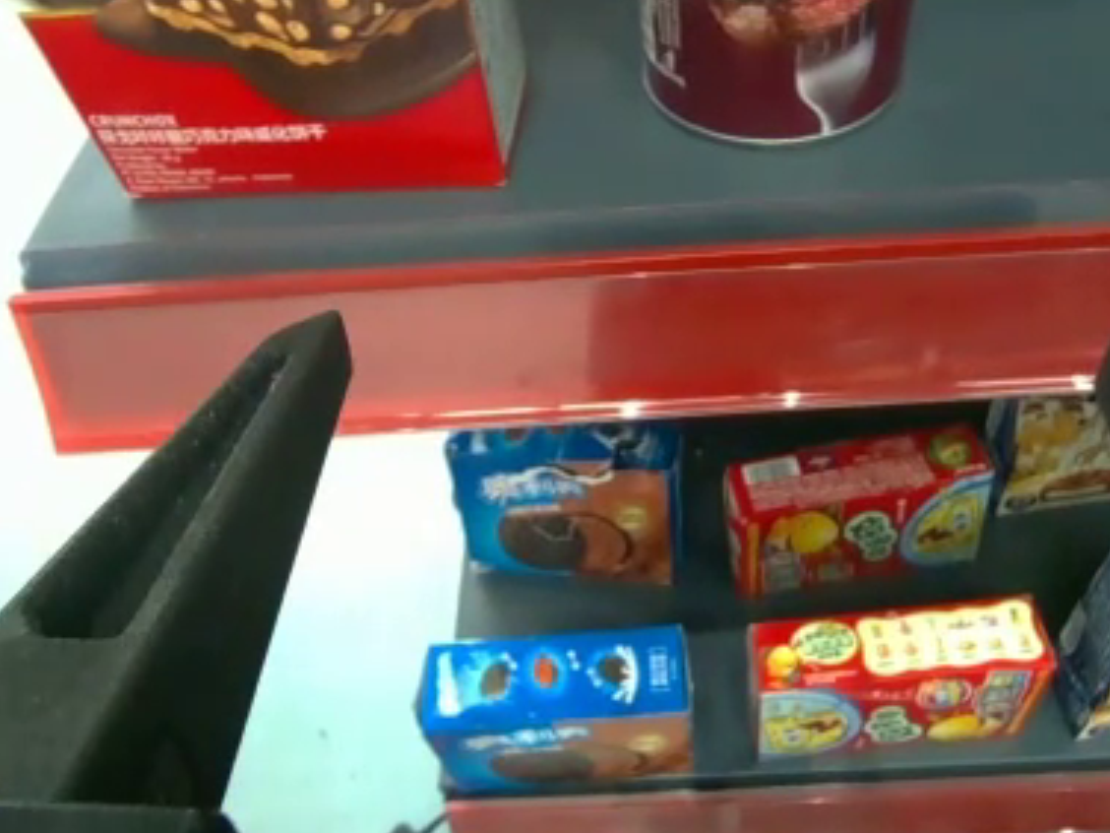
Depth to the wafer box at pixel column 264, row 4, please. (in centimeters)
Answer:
Roughly 18.3 cm from the viewpoint.
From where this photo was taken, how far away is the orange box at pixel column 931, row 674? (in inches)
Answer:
Its depth is about 18.1 in.
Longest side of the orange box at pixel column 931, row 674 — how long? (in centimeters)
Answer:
Probably 14.7 cm.
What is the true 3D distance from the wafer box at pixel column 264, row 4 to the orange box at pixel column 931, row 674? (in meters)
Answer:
It's about 0.402 m.
